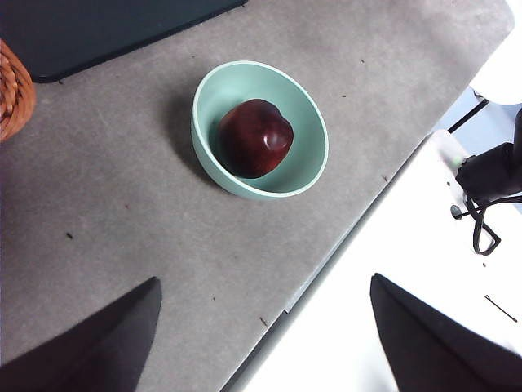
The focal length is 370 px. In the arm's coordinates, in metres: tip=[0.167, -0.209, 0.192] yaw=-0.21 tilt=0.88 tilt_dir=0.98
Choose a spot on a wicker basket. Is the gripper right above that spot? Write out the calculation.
Wicker basket: pixel (17, 89)
Spot straight below the gripper: (169, 333)
Offset right in the image ~ -0.114 m
Offset up in the image ~ 0.123 m
Image right, in the arm's axes = (cos(yaw), sin(yaw)) = (cos(-0.21), sin(-0.21)) = (0.978, -0.208)
Image up, in the arm's axes = (-sin(yaw), cos(yaw)) = (0.208, 0.978)
Move = offset right * image right + offset up * image up = -0.114 * (0.978, -0.208) + 0.123 * (0.208, 0.978) = (-0.086, 0.144) m
Target = tip + move = (0.167, -0.209) + (-0.086, 0.144) = (0.081, -0.065) m
Length of the move = sqrt((-0.086)**2 + 0.144**2) = 0.168 m
Lined up (within 0.02 m)? 0.168 >= 0.02, so no
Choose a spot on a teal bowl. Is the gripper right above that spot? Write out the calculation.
Teal bowl: pixel (236, 82)
Spot straight below the gripper: (169, 333)
Offset right in the image ~ 0.027 m
Offset up in the image ~ 0.202 m
Image right, in the arm's axes = (cos(yaw), sin(yaw)) = (cos(-0.21), sin(-0.21)) = (0.978, -0.208)
Image up, in the arm's axes = (-sin(yaw), cos(yaw)) = (0.208, 0.978)
Move = offset right * image right + offset up * image up = 0.027 * (0.978, -0.208) + 0.202 * (0.208, 0.978) = (0.068, 0.192) m
Target = tip + move = (0.167, -0.209) + (0.068, 0.192) = (0.235, -0.017) m
Length of the move = sqrt(0.068**2 + 0.192**2) = 0.204 m
Lined up (within 0.02 m)? 0.204 >= 0.02, so no
